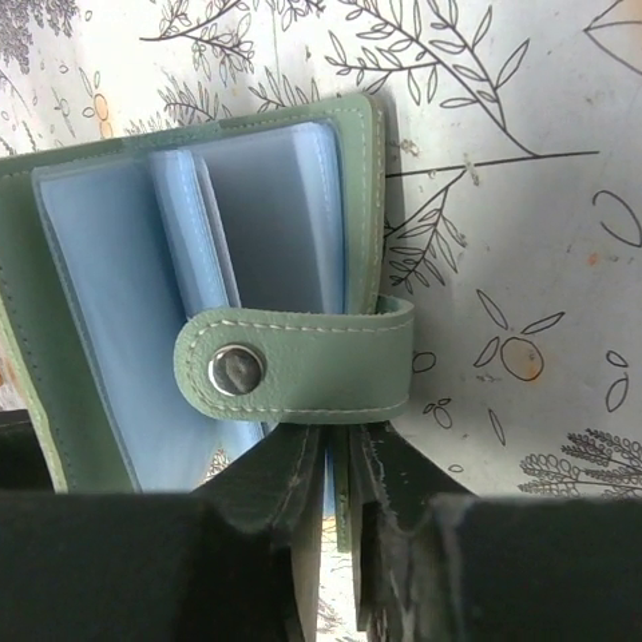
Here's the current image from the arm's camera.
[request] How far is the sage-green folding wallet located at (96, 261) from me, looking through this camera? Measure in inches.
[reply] It's 4.4 in away.
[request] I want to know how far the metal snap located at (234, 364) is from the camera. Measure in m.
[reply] About 0.104 m from the camera.
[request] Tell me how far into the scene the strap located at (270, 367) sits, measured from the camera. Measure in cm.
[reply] Looks like 10.5 cm.
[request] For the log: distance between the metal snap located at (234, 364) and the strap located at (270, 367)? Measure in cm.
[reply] 0.6 cm
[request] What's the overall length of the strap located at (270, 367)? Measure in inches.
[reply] It comes to about 1.7 in.
